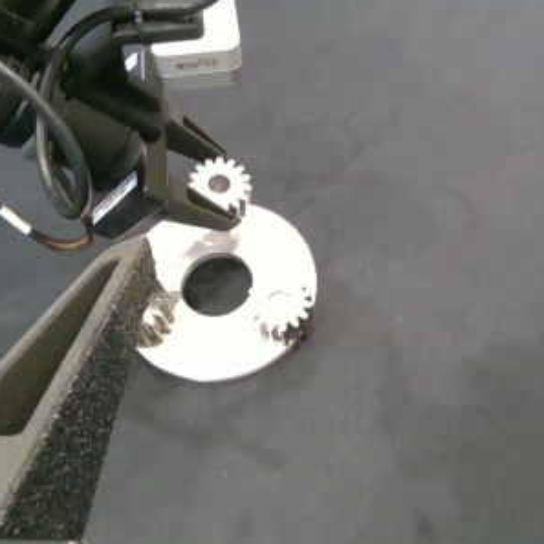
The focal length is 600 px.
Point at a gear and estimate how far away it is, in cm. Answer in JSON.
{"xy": [218, 180], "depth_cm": 36.4}
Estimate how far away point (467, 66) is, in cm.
52.2
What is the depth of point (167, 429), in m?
0.376
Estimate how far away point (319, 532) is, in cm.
34.6
